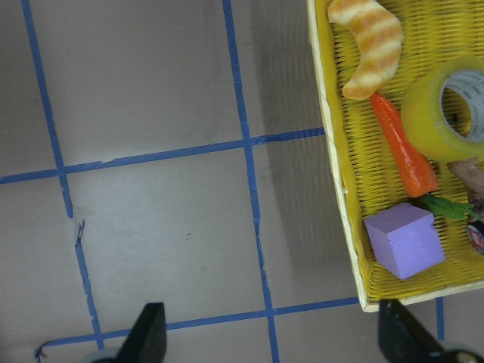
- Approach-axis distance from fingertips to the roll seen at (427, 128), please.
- 22.7 cm.
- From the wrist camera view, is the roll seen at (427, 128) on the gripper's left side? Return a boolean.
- False
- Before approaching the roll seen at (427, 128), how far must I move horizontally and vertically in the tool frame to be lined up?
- Right: 18.3 cm; up: 9.2 cm.
